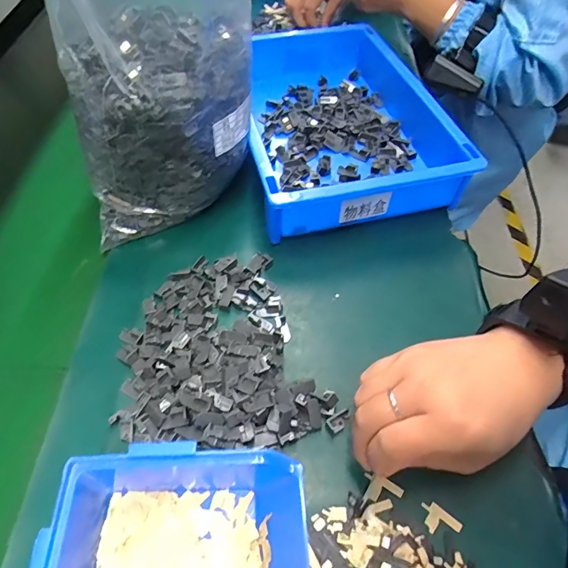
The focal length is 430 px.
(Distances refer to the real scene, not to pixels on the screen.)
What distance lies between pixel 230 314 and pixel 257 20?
569 millimetres

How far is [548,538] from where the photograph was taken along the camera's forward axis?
0.277 metres

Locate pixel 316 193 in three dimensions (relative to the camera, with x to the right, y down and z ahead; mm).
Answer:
(28, -79, 374)

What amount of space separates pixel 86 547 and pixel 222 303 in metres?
0.195

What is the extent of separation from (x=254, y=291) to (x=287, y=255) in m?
0.053

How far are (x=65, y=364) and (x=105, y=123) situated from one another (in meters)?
0.199

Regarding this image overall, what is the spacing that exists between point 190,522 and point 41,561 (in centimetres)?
8.8

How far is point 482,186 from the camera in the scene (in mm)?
793

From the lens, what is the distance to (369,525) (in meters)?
0.277

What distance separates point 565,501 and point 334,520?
0.183 m

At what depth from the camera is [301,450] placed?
30.7 centimetres

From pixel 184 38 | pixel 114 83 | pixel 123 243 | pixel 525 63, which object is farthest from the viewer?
pixel 525 63

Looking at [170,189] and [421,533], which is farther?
[170,189]

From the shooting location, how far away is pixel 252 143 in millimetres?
409

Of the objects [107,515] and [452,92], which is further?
[452,92]

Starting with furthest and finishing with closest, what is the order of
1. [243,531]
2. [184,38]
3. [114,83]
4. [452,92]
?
[452,92] → [184,38] → [114,83] → [243,531]

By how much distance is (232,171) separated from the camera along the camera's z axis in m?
0.427

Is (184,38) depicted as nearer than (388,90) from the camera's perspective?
Yes

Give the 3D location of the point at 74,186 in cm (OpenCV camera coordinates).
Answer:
(-21.1, -9.9, 43.1)

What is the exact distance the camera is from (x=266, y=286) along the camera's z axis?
391mm

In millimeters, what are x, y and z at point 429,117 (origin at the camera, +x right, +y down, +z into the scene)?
(155, -178, 457)

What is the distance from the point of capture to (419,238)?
437 mm

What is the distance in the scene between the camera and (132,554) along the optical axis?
0.849 feet
